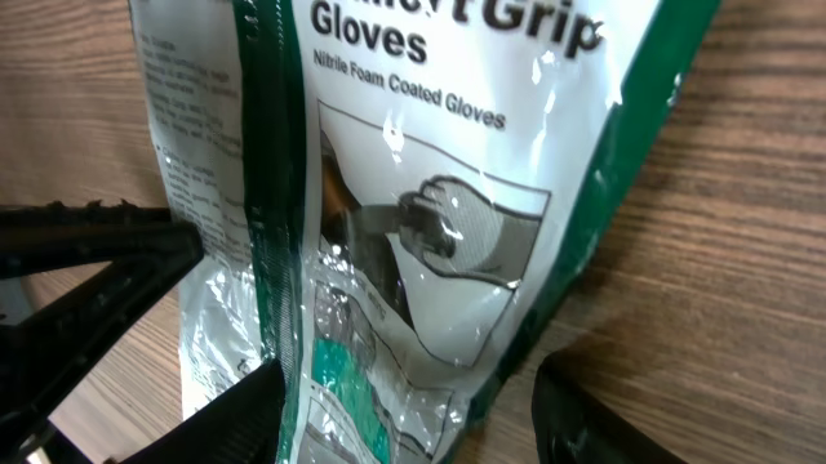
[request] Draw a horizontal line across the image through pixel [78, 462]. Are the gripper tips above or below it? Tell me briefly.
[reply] The gripper tips appear above pixel [78, 462] in the image.
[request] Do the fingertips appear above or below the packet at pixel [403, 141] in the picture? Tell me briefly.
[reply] The fingertips appear below the packet at pixel [403, 141] in the picture.
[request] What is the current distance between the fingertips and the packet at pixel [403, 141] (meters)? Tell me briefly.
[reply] The distance separating the packet at pixel [403, 141] from the fingertips is 0.055 meters.
